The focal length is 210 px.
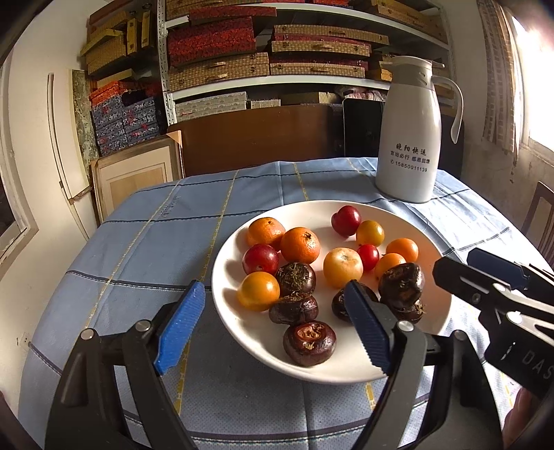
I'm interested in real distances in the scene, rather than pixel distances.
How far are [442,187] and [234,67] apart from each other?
103.2 cm

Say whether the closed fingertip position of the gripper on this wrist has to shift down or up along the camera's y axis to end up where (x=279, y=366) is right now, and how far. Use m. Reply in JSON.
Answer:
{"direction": "down", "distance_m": 0.057}

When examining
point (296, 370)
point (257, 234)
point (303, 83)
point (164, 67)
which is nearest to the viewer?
point (296, 370)

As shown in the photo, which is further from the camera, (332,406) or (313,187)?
(313,187)

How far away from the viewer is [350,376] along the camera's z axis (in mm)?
108

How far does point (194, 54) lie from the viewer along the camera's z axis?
2.337 feet

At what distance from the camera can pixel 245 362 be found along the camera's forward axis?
0.519 ft

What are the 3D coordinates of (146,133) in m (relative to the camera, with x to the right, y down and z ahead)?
(-0.760, -0.562, 1.018)

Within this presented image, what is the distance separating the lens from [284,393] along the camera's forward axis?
132 mm

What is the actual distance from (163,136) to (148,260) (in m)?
0.950

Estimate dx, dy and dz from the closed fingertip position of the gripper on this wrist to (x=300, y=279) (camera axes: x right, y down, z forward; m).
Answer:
(0.025, 0.014, 0.063)

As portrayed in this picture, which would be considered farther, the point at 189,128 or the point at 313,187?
the point at 189,128

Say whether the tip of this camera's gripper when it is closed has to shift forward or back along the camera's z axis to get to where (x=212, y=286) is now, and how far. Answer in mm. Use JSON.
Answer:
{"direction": "forward", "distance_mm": 54}

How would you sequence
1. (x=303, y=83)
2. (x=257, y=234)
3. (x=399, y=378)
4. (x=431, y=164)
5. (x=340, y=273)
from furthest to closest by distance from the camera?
1. (x=303, y=83)
2. (x=431, y=164)
3. (x=257, y=234)
4. (x=340, y=273)
5. (x=399, y=378)

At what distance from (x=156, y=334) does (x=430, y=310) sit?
0.217m

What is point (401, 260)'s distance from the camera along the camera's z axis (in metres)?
0.187

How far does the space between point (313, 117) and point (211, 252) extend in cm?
99.8

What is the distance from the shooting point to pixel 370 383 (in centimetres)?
12.7

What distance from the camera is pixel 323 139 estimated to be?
3.493 ft

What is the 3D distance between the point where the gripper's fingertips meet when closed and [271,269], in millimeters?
79

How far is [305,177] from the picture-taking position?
48.8 centimetres

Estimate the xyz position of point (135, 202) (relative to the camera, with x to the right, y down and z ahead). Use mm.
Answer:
(-350, -65, 455)

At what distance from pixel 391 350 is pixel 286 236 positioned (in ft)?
0.567

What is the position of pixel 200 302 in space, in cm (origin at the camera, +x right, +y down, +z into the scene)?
(-4.1, 4.2, 11.0)

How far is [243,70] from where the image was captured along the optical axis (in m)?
0.849

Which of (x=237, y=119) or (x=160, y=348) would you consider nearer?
(x=160, y=348)

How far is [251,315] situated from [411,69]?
1.536 feet
